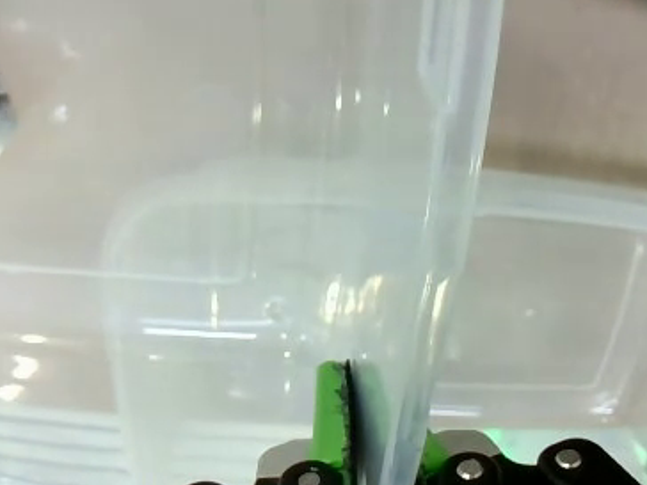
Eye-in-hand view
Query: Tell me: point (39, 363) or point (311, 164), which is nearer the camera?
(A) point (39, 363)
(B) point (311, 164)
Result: B
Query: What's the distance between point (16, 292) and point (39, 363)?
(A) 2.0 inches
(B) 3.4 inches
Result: A
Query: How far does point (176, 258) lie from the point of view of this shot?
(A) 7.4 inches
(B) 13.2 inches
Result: B
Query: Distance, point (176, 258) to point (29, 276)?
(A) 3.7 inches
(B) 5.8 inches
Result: A
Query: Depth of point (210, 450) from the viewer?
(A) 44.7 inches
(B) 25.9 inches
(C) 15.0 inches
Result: C
